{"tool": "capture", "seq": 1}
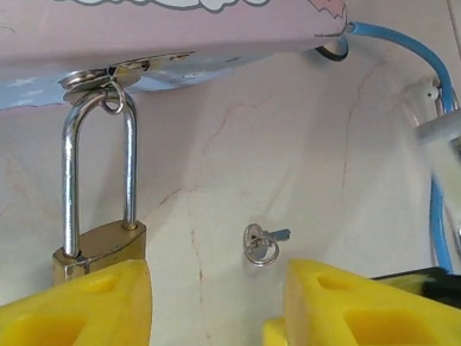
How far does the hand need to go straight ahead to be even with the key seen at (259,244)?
99 mm

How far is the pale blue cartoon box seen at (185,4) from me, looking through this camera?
105 mm

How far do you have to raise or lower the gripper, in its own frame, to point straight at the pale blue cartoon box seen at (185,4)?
up by 48 mm

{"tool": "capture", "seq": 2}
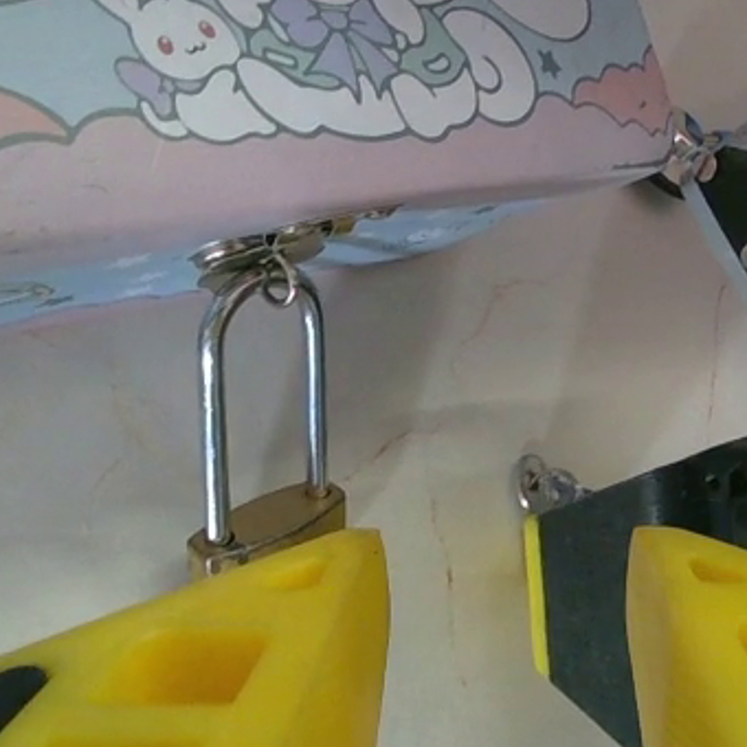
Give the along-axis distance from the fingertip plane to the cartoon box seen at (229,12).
43 mm

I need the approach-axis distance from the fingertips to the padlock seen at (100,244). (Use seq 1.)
38 mm

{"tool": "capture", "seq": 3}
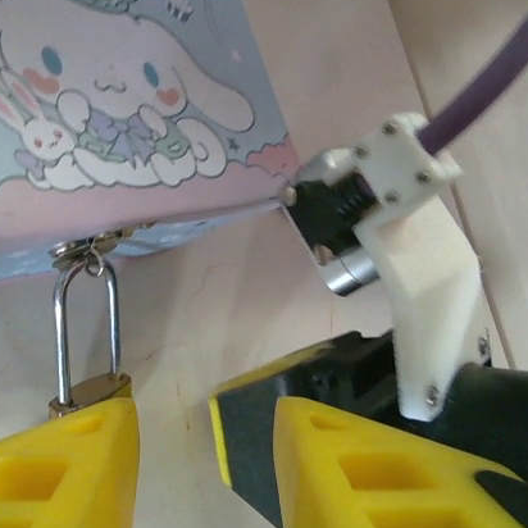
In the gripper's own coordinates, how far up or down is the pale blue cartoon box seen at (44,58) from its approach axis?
up by 57 mm

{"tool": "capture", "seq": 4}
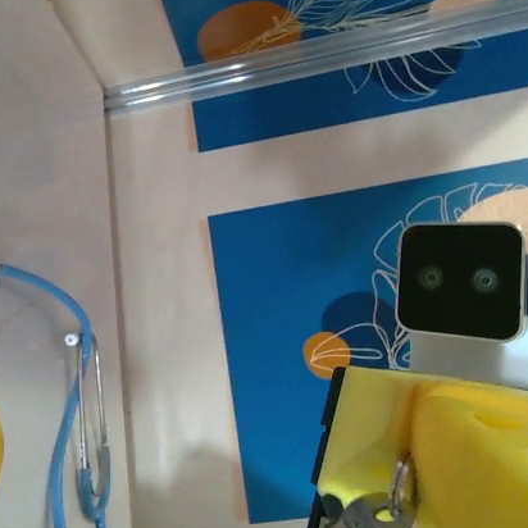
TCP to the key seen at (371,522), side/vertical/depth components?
right by 38 mm / down by 36 mm / forward by 5 mm

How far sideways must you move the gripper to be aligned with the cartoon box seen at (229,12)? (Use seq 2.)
left by 36 mm

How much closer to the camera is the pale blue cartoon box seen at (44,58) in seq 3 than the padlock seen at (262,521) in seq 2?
27 mm

